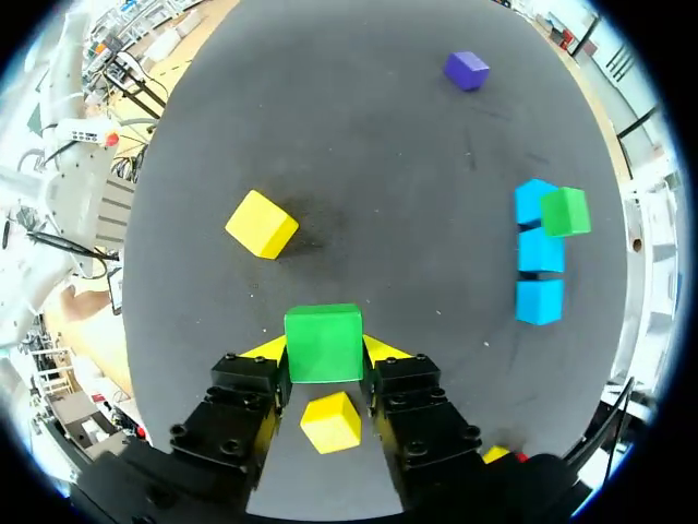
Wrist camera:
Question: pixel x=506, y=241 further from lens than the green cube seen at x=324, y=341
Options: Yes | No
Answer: Yes

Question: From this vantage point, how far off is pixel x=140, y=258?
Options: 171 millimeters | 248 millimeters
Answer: 171 millimeters

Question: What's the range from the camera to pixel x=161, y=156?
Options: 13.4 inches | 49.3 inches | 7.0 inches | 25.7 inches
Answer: 7.0 inches

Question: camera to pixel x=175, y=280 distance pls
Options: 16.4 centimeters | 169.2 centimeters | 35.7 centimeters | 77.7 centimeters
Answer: 16.4 centimeters

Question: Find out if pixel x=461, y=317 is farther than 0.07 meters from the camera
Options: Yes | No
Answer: Yes

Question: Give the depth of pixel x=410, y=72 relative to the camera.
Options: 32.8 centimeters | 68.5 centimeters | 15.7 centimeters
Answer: 15.7 centimeters

